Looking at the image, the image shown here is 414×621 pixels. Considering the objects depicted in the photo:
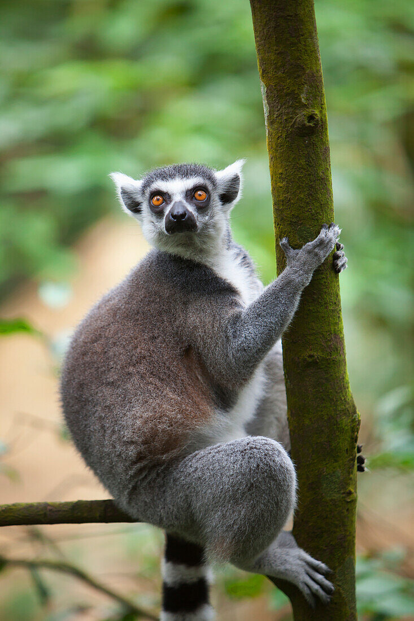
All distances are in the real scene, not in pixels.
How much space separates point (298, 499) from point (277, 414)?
3.00ft

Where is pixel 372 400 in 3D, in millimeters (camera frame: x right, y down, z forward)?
(1974, 1075, 6898)

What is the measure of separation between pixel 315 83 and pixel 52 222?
18.3 feet

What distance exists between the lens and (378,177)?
6012 millimetres

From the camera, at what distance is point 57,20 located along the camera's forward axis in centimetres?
827

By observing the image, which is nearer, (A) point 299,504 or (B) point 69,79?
(A) point 299,504

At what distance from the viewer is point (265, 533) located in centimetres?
262

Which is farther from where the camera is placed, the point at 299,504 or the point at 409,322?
the point at 409,322

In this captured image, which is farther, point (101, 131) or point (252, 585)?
point (101, 131)

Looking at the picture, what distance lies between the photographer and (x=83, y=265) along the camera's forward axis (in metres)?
9.02

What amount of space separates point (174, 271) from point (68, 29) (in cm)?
579

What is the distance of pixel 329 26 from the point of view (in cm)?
561

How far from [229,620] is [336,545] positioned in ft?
14.1

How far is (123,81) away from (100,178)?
969mm

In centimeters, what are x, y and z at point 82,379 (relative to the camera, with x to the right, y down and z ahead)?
(-63, 35, 294)

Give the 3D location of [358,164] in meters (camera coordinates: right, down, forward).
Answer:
(1.62, -1.56, 6.17)

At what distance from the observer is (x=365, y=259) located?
18.0 ft

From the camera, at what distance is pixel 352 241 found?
5668 mm

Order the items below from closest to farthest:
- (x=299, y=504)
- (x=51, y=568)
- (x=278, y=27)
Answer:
(x=278, y=27) < (x=299, y=504) < (x=51, y=568)

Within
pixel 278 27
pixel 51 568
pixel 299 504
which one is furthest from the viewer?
pixel 51 568

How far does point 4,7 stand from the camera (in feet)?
28.1

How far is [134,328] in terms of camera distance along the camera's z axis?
298 centimetres

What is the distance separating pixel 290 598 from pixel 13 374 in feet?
23.5
